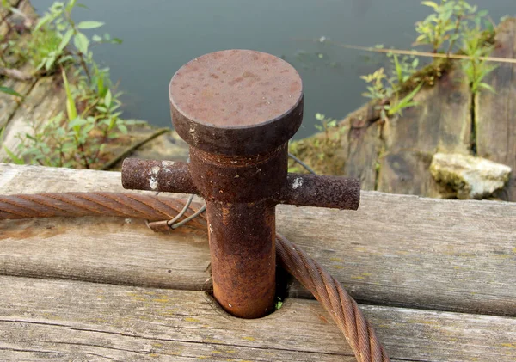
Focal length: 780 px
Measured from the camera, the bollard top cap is 61.2 cm away.
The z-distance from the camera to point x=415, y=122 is 138.9 cm.
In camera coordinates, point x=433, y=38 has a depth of 154.0 cm.
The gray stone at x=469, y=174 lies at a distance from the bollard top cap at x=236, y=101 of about 73.8 cm.
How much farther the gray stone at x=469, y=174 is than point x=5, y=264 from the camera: 46.0 cm.
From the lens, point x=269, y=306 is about 76.8 cm away.
